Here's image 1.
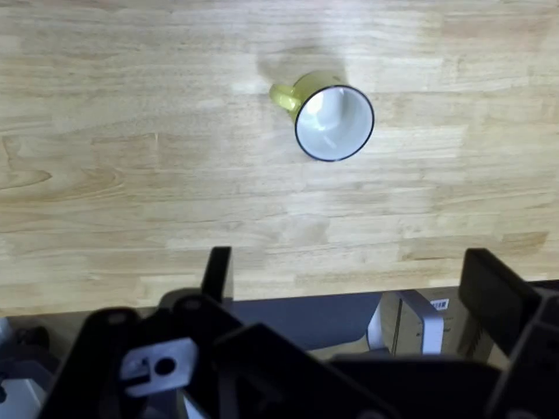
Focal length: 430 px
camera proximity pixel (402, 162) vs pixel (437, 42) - Pixel (437, 42).
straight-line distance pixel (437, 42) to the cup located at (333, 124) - 16.5 centimetres.
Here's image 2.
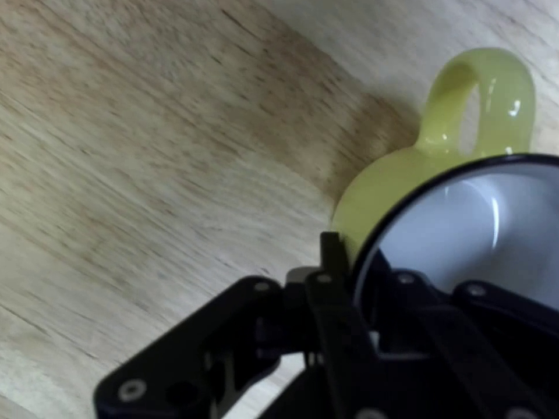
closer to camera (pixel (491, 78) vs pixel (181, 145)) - Pixel (491, 78).
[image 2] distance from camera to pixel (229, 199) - 21.3 centimetres.
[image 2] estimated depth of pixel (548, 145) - 20.4 centimetres.
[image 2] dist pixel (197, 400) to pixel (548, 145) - 19.8 centimetres.
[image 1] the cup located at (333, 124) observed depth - 58.8 centimetres.
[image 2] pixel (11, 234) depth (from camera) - 21.9 centimetres.
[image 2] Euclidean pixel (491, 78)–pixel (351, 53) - 6.2 centimetres.
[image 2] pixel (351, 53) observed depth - 19.5 centimetres.
